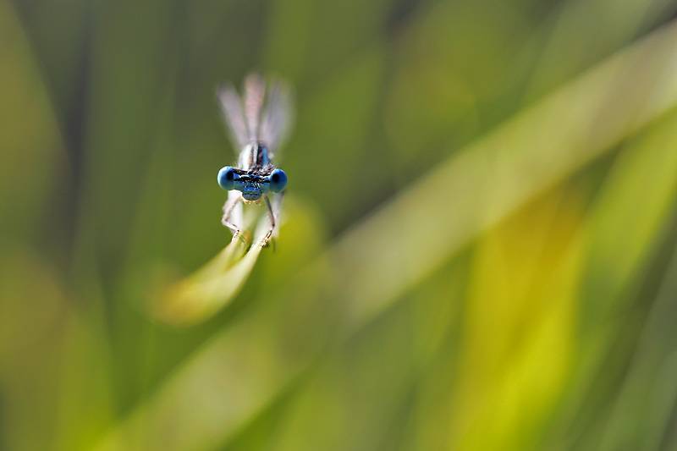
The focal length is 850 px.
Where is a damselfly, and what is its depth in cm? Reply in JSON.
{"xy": [255, 146], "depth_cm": 5.4}
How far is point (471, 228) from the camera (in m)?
0.068
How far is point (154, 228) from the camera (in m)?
0.079
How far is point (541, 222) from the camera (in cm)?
6.7
